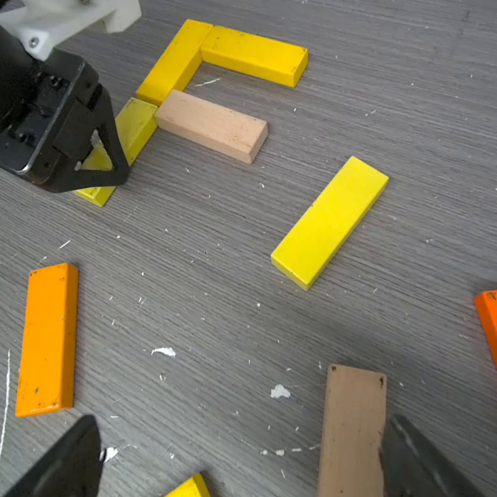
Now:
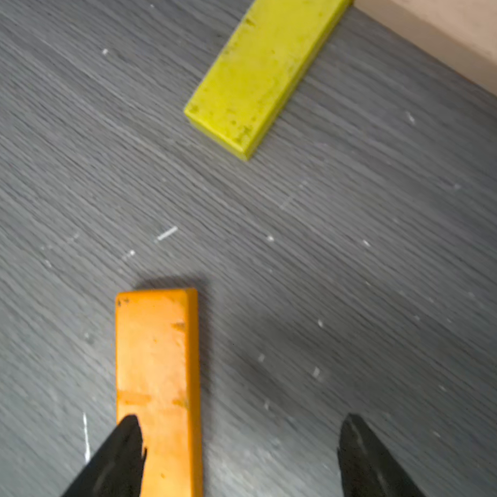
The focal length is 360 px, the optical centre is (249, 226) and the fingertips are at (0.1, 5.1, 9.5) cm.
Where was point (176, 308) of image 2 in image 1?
[61, 271]
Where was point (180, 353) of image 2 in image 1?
[61, 292]
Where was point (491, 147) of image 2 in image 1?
[225, 176]
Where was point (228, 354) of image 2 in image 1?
[92, 299]
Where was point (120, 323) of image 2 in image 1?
[30, 282]
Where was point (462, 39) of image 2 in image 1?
[198, 131]
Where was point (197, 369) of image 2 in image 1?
[74, 307]
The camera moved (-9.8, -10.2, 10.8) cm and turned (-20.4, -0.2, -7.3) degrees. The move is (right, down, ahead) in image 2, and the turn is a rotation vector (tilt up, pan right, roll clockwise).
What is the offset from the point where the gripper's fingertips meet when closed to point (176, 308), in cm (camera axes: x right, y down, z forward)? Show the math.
Same point in image 1: (61, 271)
Lens distortion: small
Corrected for the turn = (61, 271) rotated by (20.4, 0.2, 7.3) degrees = (61, 116)
Disparity in y = 116 - 308 = -192 px
Pixels from centre = 116 - 226 = -110 px
Depth = (focal length * move down - pixels from centre * move ahead) / disparity = (360 * (-10.2) - (-110) * 10.8) / (-192) = (-3672 - (-1188)) / (-192) = -2484 / (-192) = 12.9 cm
Right of the camera ~ -2.6 cm
Down from the camera ~ 2.7 cm
From the fingertips = (right, down, depth) - fingertips = (-2.6, 2.7, 12.9) - (0.1, 5.1, 9.5) = (-2.7, -2.4, 3.4) cm
Would the fingertips close on that exact spot? no
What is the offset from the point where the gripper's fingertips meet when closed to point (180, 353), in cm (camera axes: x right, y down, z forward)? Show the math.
Same point in image 1: (61, 292)
Lens distortion: small
Corrected for the turn = (61, 292) rotated by (20.4, 0.2, 7.3) degrees = (62, 138)
Disparity in y = 138 - 353 = -215 px
Pixels from centre = 138 - 226 = -88 px
Depth = (focal length * move down - pixels from centre * move ahead) / disparity = (360 * (-10.2) - (-88) * 10.8) / (-215) = (-3672 - (-950.4)) / (-215) = -2721.6 / (-215) = 12.7 cm
Right of the camera ~ -2.4 cm
Down from the camera ~ 4.2 cm
From the fingertips = (right, down, depth) - fingertips = (-2.4, 4.2, 12.7) - (0.1, 5.1, 9.5) = (-2.5, -0.9, 3.2) cm
Would the fingertips close on that exact spot? no
